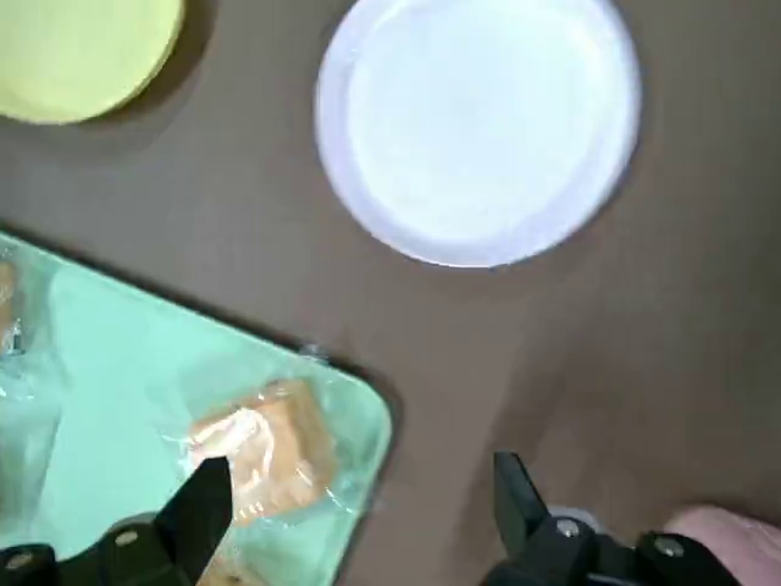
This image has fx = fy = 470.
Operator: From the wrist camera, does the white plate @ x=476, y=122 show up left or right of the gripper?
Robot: Right.
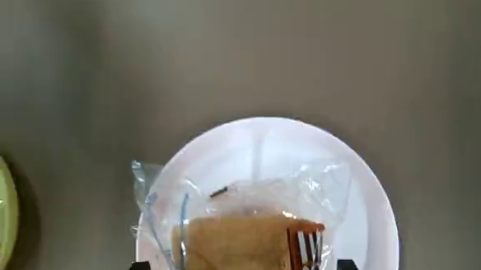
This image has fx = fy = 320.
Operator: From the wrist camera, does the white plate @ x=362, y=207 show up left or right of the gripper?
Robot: Right.
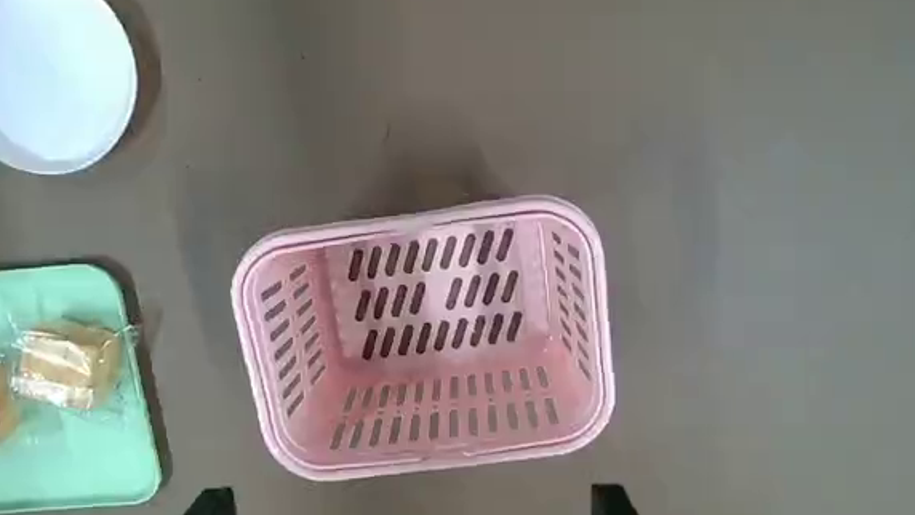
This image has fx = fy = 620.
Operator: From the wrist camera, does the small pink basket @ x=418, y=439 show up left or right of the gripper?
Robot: Left.
